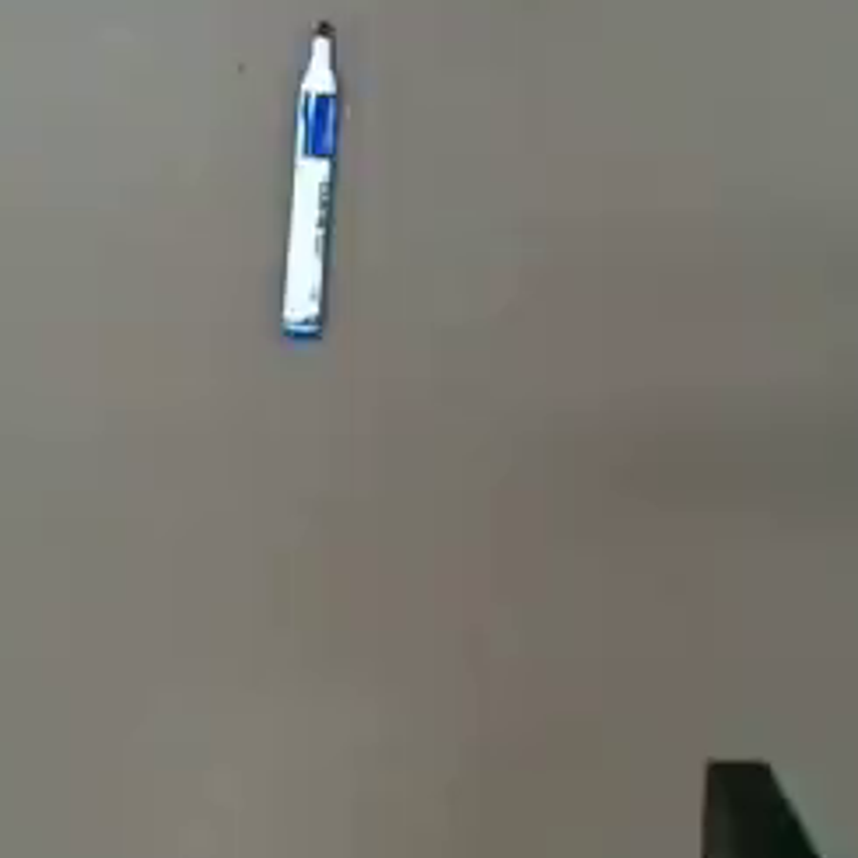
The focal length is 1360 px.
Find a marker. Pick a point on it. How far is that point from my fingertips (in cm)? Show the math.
Where the fingertips would meet: pixel (312, 782), depth ≈ 15.6 cm
Marker: pixel (320, 85), depth ≈ 58.6 cm
Forward = object depth - fingertip depth = 58.6 - 15.6 = 43.0 cm
Right of the fingertips ≈ -1.9 cm
Down from the fingertips ≈ -16.1 cm
Total distance = √(forward² + right² + down²) = √(43.0² + (-1.9)² + (-16.1)²) = 46.0 cm
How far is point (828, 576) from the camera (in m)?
0.617
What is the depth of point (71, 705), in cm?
64.1
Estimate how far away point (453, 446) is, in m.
0.613
